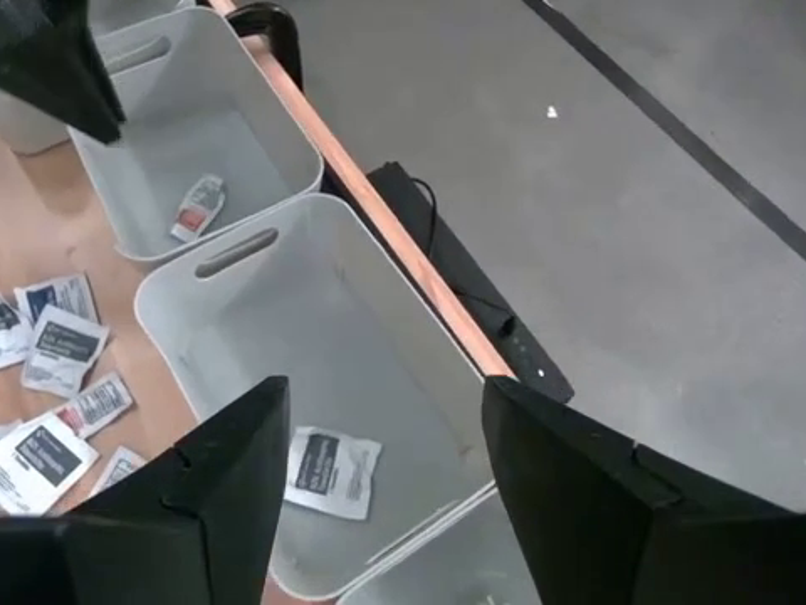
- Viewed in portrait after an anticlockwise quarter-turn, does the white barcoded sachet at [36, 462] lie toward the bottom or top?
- bottom
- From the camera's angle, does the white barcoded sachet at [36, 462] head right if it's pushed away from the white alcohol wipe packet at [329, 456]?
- no
